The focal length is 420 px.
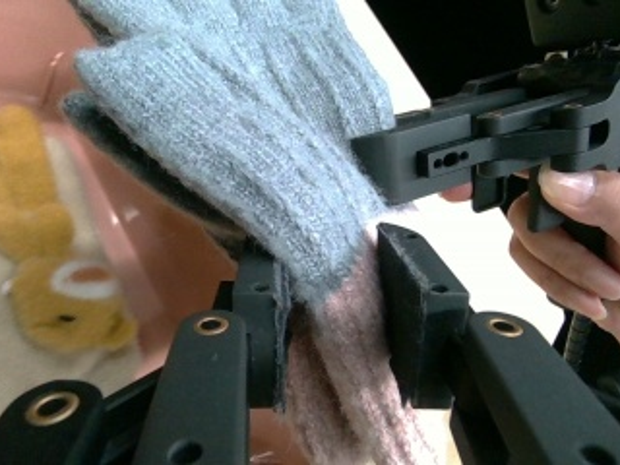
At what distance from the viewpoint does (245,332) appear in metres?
0.069

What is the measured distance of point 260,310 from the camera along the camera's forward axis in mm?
77

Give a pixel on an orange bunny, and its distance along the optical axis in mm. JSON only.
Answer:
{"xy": [30, 262], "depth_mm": 164}

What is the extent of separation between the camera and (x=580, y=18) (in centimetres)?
16.5

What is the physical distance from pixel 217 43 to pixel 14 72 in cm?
18.2

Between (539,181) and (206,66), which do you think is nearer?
(206,66)

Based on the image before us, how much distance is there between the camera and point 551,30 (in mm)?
177

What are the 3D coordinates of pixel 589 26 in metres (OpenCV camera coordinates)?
(0.106, -0.078, 0.163)

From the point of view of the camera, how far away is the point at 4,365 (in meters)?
0.139

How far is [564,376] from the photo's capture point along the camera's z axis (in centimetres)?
5.8

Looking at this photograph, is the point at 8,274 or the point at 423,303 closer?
the point at 423,303

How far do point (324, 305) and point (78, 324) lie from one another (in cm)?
11.4

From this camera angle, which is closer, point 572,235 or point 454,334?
point 454,334

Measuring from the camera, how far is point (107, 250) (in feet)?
0.750

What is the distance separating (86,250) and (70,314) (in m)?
0.045

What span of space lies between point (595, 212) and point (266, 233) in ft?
0.405

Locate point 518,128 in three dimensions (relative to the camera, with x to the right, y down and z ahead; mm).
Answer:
(67, -33, 137)

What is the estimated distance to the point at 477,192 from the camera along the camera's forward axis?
0.168 meters
